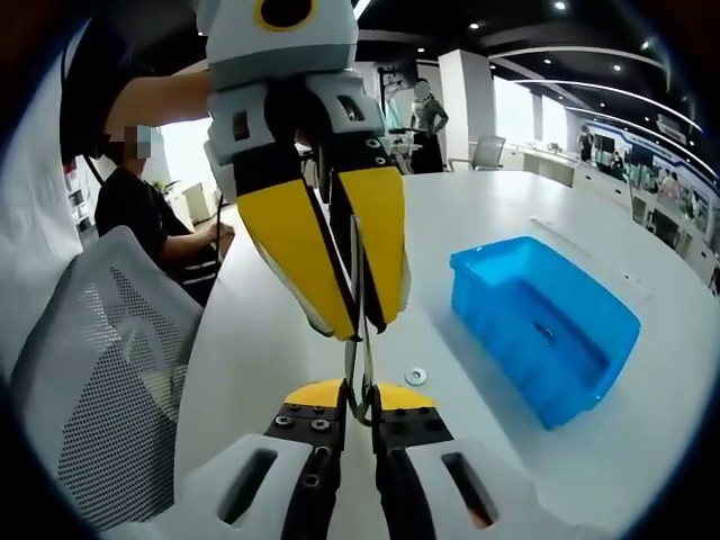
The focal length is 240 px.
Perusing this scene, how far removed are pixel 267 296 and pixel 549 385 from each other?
0.925ft

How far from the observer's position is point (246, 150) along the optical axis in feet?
0.224

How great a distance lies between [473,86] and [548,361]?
15.032 ft

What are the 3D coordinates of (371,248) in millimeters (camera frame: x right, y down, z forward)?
(3, -7, 64)

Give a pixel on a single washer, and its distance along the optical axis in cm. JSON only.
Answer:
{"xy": [415, 376], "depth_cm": 16.2}

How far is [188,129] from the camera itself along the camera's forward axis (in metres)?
2.816

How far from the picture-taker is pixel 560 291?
0.179 m

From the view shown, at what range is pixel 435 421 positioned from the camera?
0.071m

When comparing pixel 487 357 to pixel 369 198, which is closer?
pixel 369 198

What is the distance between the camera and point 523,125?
3.411 m

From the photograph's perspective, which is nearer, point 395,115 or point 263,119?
point 263,119

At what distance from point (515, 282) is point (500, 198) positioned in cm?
36.6

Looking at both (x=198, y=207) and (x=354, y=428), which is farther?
(x=198, y=207)

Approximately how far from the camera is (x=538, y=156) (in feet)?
6.945

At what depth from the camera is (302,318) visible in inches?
8.90

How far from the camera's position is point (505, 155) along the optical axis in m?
2.458

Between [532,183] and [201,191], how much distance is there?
4.120 meters

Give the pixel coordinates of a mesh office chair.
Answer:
(108, 371)

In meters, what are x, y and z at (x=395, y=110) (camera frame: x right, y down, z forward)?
(0.269, -1.285, 1.526)
